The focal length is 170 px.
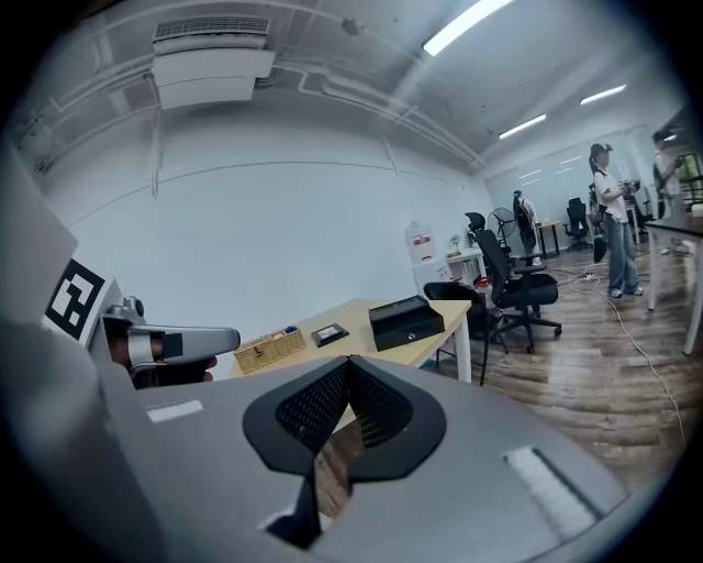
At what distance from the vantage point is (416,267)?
1.849 metres

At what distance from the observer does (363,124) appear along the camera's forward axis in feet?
5.943

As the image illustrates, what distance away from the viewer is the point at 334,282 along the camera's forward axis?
1.388 metres

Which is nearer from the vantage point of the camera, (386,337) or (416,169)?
(386,337)

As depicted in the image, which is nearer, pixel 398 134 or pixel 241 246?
pixel 241 246

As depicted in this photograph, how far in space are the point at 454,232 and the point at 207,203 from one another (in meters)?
3.261

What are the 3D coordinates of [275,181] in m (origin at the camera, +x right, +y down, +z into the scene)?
(-0.648, -0.793, 1.197)

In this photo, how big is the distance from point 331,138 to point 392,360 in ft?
6.979

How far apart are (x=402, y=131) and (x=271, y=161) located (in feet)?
7.999

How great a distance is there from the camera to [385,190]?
1.821 meters

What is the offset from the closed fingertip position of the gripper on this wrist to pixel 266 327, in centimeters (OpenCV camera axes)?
(-61.1, 30.2, 97.4)

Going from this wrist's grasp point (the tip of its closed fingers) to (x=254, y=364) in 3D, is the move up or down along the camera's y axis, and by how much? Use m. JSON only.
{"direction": "down", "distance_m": 0.309}

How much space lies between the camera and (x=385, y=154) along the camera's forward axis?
1928mm

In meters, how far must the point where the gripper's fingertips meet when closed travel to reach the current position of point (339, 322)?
0.848

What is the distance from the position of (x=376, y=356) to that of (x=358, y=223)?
4.378 feet

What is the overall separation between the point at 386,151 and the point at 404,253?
4.837 feet

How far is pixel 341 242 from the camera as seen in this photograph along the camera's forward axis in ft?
4.781

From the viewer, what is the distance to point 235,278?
100.8 cm

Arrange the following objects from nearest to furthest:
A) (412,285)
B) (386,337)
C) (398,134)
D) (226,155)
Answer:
1. (386,337)
2. (226,155)
3. (412,285)
4. (398,134)

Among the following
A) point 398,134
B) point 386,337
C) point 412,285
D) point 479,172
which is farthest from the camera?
point 479,172

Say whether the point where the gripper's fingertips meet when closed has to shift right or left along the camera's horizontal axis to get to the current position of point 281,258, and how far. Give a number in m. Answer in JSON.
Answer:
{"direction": "left", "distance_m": 0.528}

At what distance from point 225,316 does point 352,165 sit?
1842mm

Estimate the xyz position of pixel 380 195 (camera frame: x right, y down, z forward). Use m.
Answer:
(0.315, -0.941, 1.775)

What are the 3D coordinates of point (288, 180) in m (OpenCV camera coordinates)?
(-0.556, -0.828, 1.257)

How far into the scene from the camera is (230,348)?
137 mm

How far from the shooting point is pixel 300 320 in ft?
3.967

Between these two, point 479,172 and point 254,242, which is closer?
point 254,242
